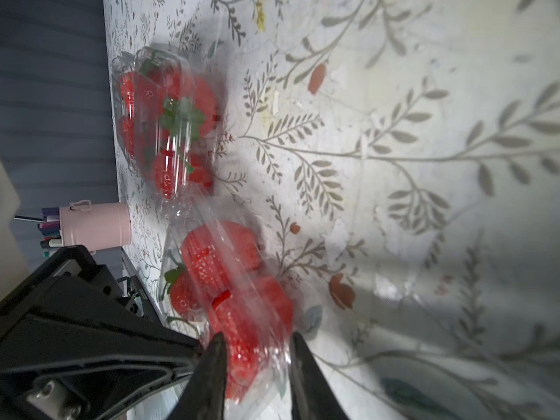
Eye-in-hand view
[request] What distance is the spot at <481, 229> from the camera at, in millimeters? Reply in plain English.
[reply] Estimated at 66 mm.
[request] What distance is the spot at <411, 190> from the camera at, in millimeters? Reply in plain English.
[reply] Estimated at 78 mm.
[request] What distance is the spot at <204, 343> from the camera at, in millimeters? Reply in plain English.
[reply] Estimated at 114 mm.
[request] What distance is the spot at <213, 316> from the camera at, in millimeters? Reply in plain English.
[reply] Estimated at 107 mm.
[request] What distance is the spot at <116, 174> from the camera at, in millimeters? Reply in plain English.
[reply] Estimated at 620 mm.
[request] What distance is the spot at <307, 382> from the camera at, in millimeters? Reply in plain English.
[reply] Estimated at 73 mm.
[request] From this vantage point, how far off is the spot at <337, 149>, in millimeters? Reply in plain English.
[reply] Looks like 96 mm.
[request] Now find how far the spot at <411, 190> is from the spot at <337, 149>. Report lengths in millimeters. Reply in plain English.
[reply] Estimated: 30 mm.
